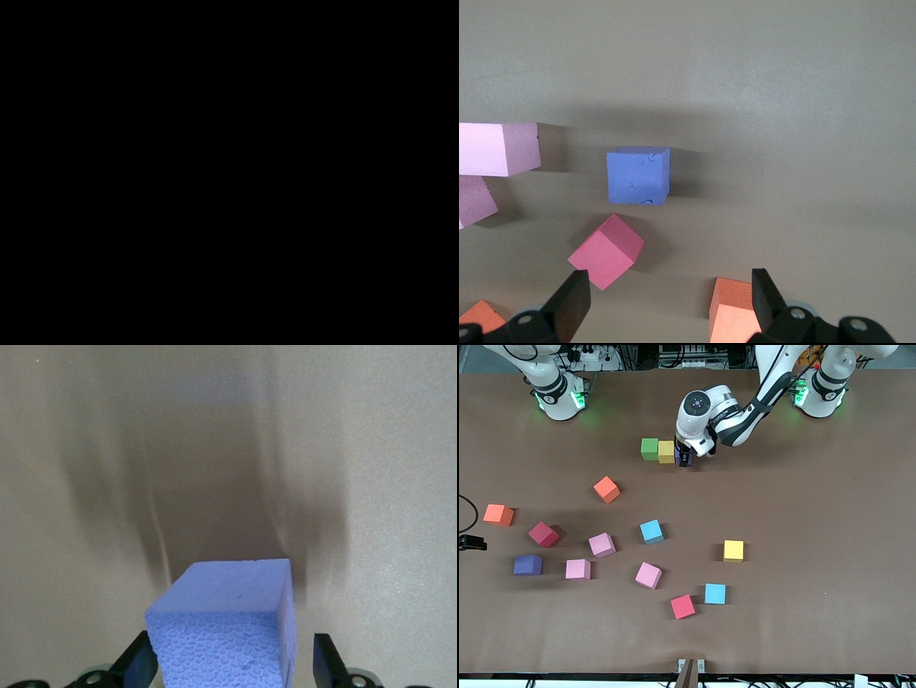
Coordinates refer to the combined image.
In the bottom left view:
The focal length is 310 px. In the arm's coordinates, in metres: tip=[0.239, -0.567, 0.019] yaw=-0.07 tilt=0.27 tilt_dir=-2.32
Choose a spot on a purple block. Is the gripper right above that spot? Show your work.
Purple block: pixel (230, 660)
Where the gripper would land: (235, 652)
Gap right in the image: about 0.006 m
Gap up in the image: about 0.024 m, after correcting for the viewing angle (in raw pixels, the point is below the landing spot)
Image right, in the arm's axes = (cos(yaw), sin(yaw)) = (cos(-0.07), sin(-0.07)) = (0.998, -0.070)
Image up, in the arm's axes = (-sin(yaw), cos(yaw)) = (0.070, 0.998)
Move = gap right * image right + gap up * image up = 0.006 * (0.998, -0.070) + 0.024 * (0.070, 0.998) = (0.008, 0.024) m
Goal = tip + move = (0.239, -0.567) + (0.008, 0.024) = (0.247, -0.543) m
Length of the move = sqrt(0.008^2 + 0.024^2) = 0.025 m
Lined up (within 0.02 m)? 0.025 >= 0.02, so no
